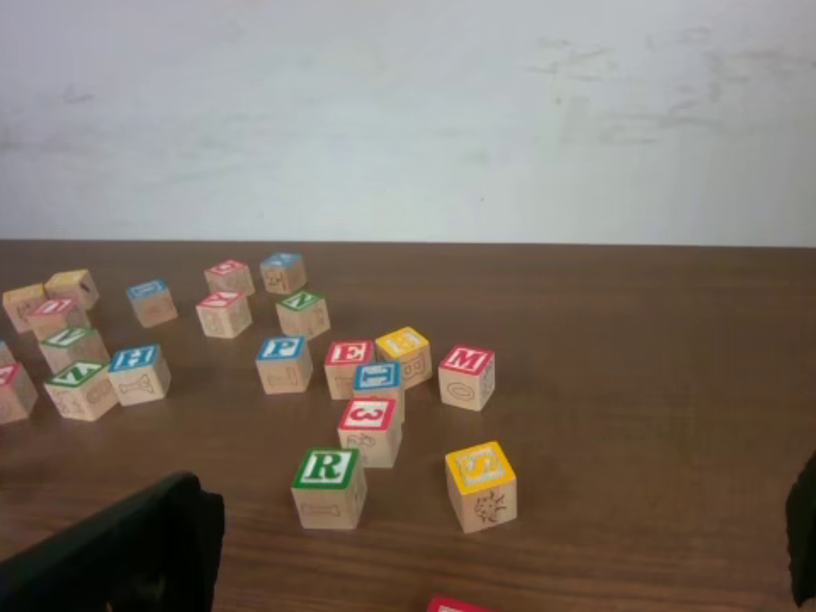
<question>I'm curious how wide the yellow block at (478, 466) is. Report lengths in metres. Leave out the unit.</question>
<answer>0.029</answer>
